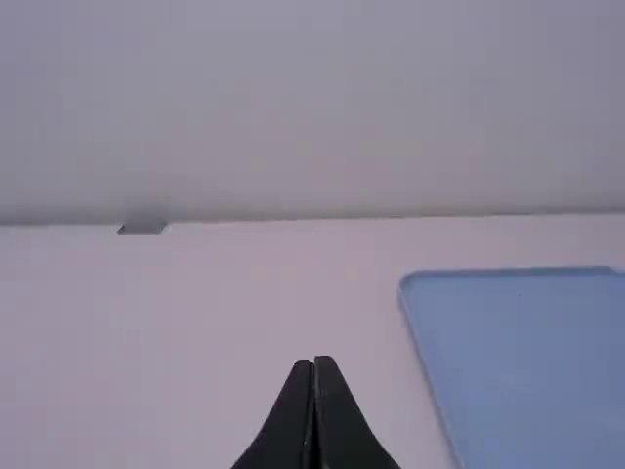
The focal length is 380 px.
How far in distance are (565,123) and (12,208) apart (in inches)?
32.99

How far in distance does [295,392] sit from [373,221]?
51.5 centimetres

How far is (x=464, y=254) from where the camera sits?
1.644 feet

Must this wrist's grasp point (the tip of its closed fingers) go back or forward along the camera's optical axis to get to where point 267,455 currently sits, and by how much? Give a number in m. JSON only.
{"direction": "back", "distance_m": 0.041}

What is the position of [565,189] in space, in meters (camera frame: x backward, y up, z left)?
(-0.589, 0.078, -0.391)

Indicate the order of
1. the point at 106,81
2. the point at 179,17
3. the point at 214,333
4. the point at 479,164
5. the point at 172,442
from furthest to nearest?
the point at 479,164 > the point at 106,81 > the point at 179,17 > the point at 214,333 > the point at 172,442

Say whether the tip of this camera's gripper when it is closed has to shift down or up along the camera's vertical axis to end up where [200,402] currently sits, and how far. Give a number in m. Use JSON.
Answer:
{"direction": "down", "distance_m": 0.098}

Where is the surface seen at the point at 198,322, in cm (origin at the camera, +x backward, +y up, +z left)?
(-38.9, -8.5, 11.7)

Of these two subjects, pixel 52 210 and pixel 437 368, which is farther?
pixel 52 210

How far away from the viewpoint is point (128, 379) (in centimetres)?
32.9

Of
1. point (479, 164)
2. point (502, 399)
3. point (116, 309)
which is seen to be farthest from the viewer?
point (479, 164)

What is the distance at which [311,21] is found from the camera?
47.2 centimetres

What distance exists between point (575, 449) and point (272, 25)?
52.1 cm

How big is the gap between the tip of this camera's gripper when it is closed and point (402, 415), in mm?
242

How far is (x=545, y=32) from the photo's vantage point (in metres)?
0.481

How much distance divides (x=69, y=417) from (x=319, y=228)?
0.364 metres

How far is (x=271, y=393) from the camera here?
320 mm

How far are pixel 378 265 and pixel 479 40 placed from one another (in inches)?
12.41

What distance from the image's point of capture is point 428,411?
1.002ft

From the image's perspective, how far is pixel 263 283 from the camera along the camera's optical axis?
1.462 ft

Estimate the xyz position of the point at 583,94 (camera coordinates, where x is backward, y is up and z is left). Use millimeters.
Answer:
(-518, 198, -369)

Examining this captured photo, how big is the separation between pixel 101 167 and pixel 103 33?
0.598 feet

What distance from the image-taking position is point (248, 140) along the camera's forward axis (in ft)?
1.789

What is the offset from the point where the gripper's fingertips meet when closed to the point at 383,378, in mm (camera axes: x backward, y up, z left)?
(-238, -87, -60)

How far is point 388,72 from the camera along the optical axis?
1.650 feet

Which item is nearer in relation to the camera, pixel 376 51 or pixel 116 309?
pixel 116 309

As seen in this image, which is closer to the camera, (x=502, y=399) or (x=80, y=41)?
(x=502, y=399)
